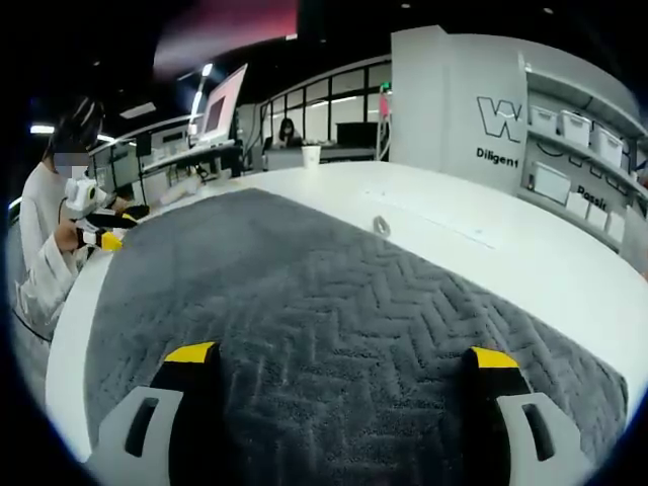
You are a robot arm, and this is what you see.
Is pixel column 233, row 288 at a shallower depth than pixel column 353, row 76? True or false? True.
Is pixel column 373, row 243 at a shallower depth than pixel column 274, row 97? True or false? True.
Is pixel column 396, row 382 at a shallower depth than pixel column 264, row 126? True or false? True.
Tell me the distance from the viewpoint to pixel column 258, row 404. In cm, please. 8.2 centimeters, roughly.
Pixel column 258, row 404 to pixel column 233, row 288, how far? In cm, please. They're about 10.2 centimeters apart.
